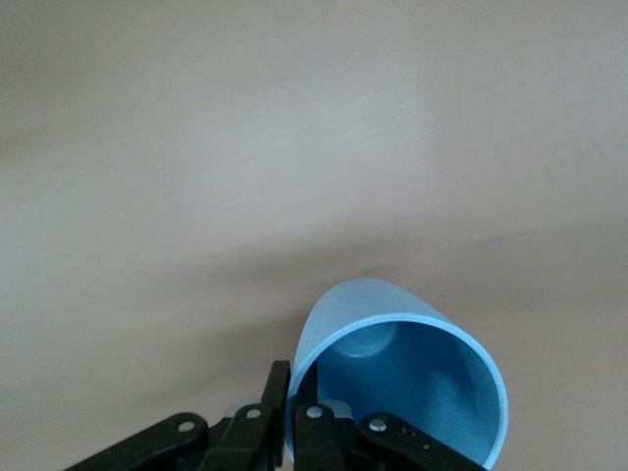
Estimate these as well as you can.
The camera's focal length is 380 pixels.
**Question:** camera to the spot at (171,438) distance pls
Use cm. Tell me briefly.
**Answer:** Somewhere near 10.4 cm.

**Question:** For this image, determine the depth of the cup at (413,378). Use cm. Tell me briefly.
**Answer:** 21.3 cm, roughly.

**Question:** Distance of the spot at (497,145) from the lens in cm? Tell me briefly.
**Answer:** I'd estimate 30.1 cm.

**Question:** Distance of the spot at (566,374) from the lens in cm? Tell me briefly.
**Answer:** 33.0 cm, roughly.

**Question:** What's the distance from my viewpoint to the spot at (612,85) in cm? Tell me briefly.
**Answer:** I'd estimate 29.5 cm.

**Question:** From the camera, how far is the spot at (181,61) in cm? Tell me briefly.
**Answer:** Around 29.0 cm.

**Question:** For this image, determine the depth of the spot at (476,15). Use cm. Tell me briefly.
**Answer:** It's roughly 28.6 cm from the lens.

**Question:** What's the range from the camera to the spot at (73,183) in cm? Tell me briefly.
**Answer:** About 30.3 cm.

